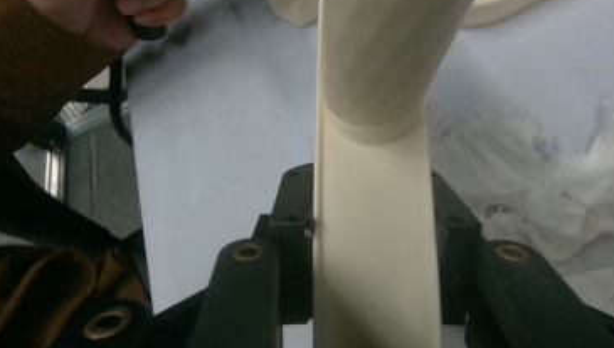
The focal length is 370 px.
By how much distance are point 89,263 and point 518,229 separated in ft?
1.005

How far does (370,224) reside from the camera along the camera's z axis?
81 millimetres

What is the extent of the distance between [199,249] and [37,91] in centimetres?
17.9

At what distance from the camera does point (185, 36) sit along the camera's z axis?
0.972 feet

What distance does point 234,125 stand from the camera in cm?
24.0

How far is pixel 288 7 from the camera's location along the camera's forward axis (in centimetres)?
25.1

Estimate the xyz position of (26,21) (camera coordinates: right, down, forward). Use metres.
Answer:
(-0.178, -0.097, 0.239)

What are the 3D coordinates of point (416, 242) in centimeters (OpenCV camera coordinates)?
(2.4, 1.5, 7.9)

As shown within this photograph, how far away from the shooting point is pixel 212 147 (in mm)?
240

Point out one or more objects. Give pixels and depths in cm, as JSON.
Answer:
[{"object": "round handle", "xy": [387, 51], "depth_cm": 5.9}]

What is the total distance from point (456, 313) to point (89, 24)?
0.937ft

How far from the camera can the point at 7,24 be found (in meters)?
0.238

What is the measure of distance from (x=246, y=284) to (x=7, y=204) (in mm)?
418

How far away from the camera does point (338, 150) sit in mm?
88

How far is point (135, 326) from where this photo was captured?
0.058 m

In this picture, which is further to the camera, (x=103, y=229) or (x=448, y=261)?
(x=103, y=229)

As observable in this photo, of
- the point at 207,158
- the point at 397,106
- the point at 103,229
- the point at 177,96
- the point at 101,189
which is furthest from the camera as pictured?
the point at 101,189

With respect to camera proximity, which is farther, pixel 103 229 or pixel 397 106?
pixel 103 229
